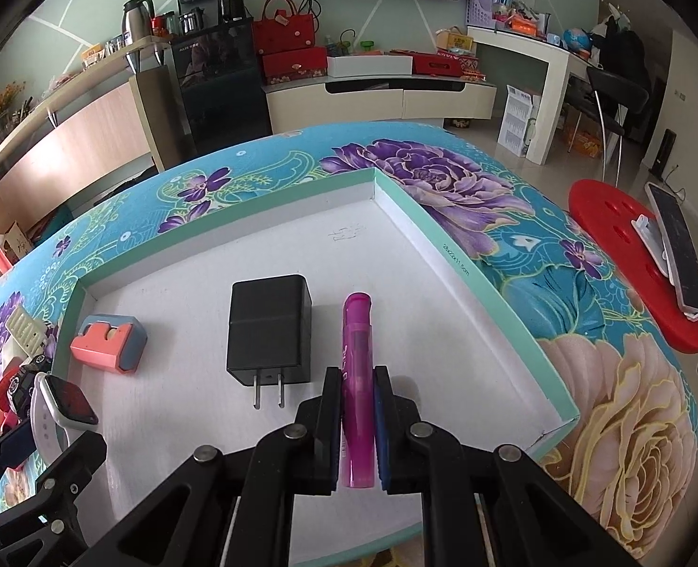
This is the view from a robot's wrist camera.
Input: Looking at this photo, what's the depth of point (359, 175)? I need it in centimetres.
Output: 23.4 cm.
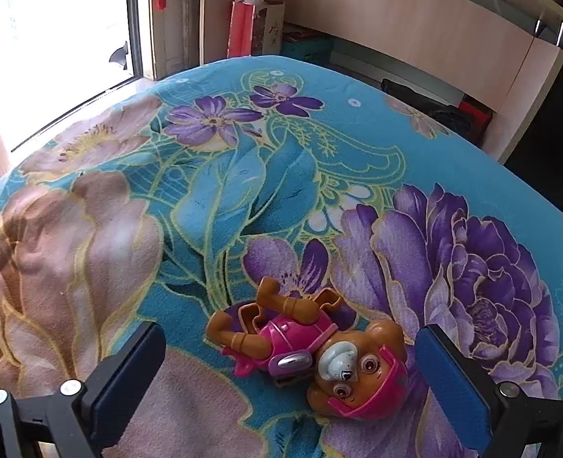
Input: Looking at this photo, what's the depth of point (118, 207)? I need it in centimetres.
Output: 15.3 cm.
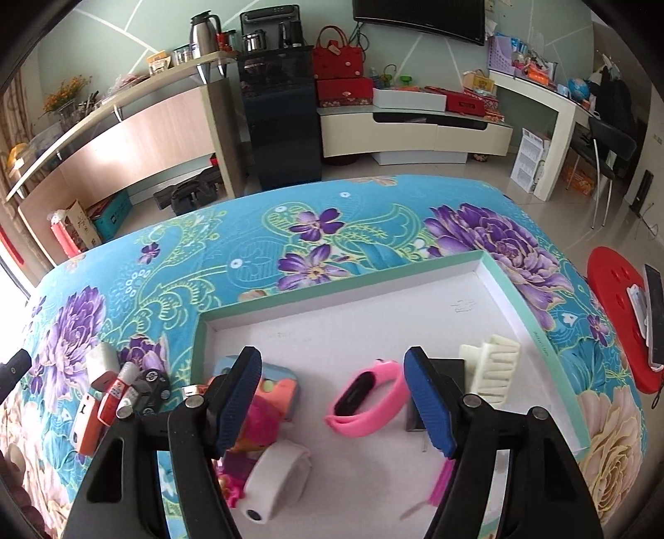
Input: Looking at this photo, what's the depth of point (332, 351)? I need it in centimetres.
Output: 20.9 cm.
